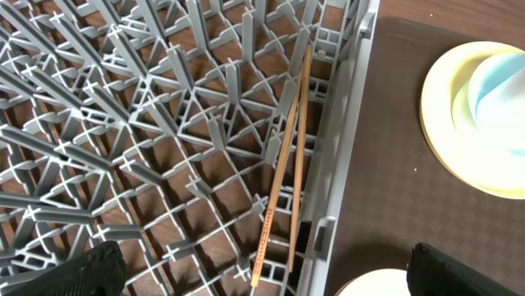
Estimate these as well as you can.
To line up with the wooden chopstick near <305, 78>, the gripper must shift right.
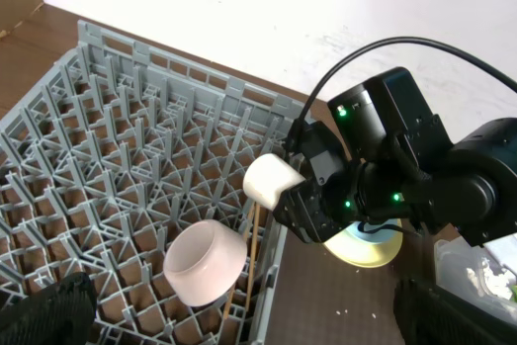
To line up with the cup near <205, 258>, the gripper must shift left.
